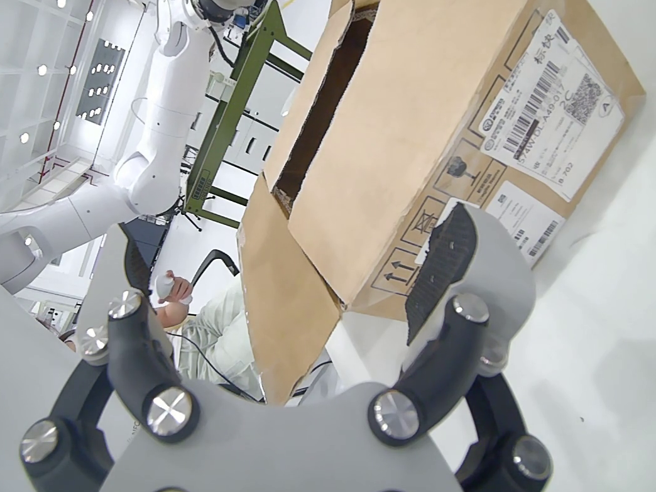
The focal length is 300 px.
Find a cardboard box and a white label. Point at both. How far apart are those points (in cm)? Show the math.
Cardboard box: at (471, 79), depth ≈ 16.1 cm
White label: at (552, 120), depth ≈ 18.0 cm
Offset across the image ≈ 6.9 cm
Depth offset = 18.0 - 16.1 = 1.9 cm
Straight-line distance = √(offset across the image² + depth offset²) = √(6.9² + 1.9²) = 7.2 cm
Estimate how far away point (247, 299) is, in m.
0.354
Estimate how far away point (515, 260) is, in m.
0.078
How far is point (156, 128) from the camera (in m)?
0.527
